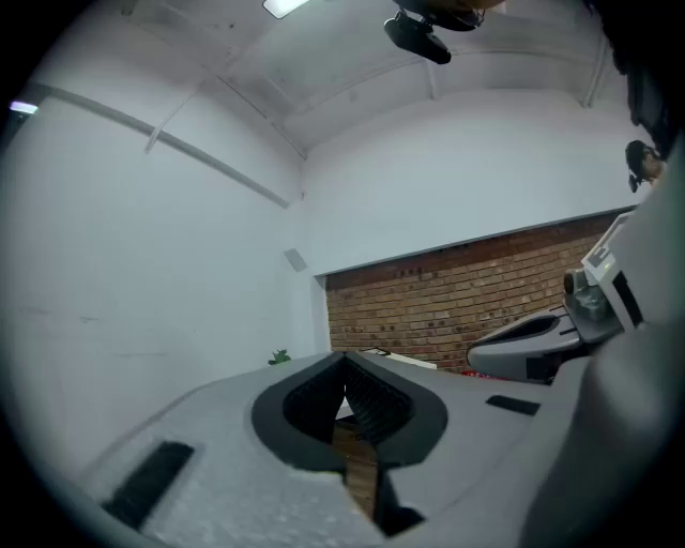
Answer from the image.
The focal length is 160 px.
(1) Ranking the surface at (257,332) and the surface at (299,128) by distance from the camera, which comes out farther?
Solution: The surface at (299,128)
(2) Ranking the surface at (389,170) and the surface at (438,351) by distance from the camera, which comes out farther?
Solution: The surface at (389,170)
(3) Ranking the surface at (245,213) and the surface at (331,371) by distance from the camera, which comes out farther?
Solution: The surface at (245,213)
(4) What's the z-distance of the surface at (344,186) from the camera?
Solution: 1454 mm
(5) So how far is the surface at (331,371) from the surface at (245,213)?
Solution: 1364 mm
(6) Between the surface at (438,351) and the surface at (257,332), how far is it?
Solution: 1301 mm
